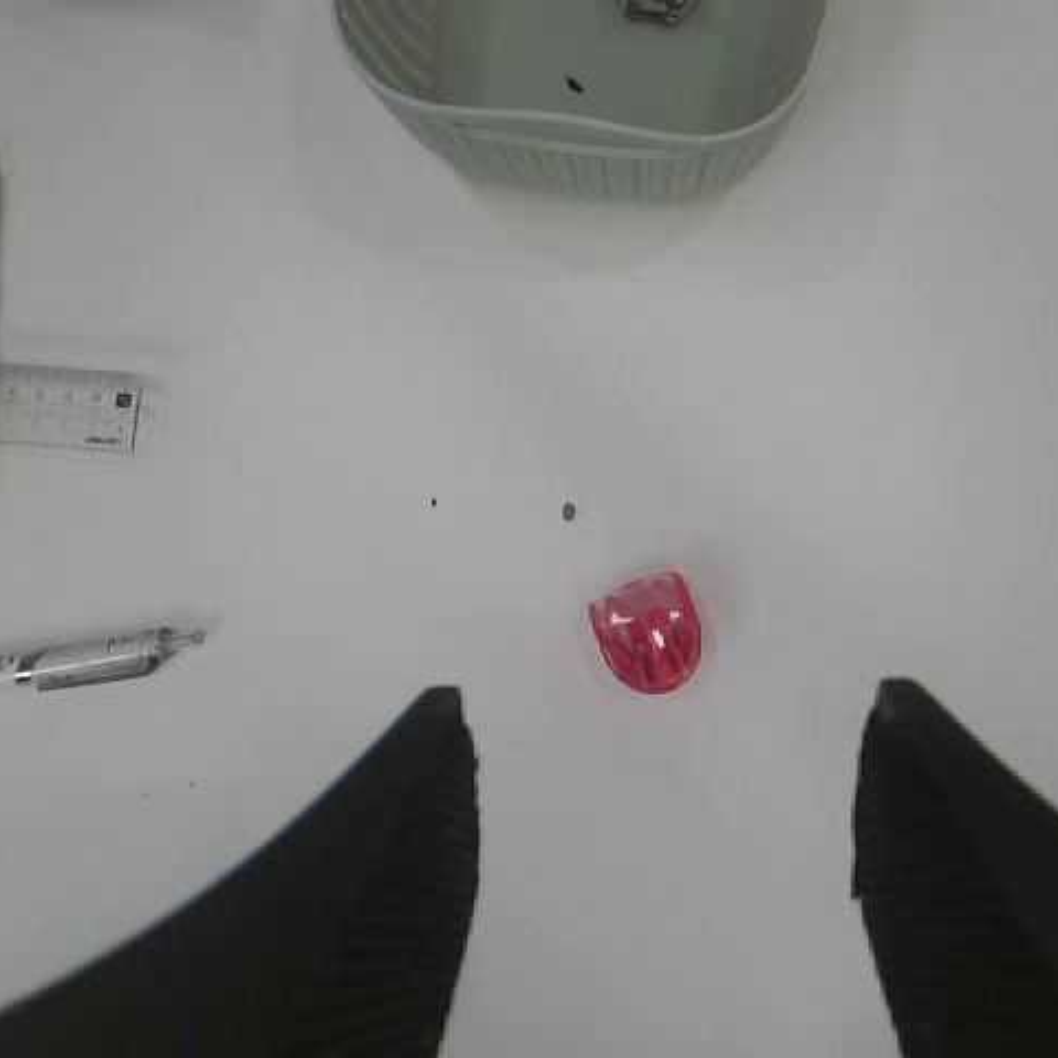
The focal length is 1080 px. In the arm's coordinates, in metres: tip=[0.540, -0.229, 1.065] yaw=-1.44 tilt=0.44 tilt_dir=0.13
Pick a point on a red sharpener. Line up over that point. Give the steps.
Red sharpener: at (646, 631)
Going straight down, the gripper lands at: (648, 568)
Offset right in the picture ~ -0.001 m
Offset up in the picture ~ -0.021 m
Picture right, in the arm's axes = (cos(yaw), sin(yaw)) = (cos(-1.44), sin(-1.44)) = (0.130, -0.991)
Picture up, in the arm's axes = (-sin(yaw), cos(yaw)) = (0.991, 0.130)
Move = offset right * picture right + offset up * picture up = -0.001 * (0.130, -0.991) + (-0.021) * (0.991, 0.130) = (-0.021, -0.002) m
Target = tip + move = (0.540, -0.229) + (-0.021, -0.002) = (0.519, -0.231) m
Length of the move = sqrt((-0.021)**2 + (-0.002)**2) = 0.021 m
Lined up before the move (within 0.02 m)? 0.021 >= 0.02, so no
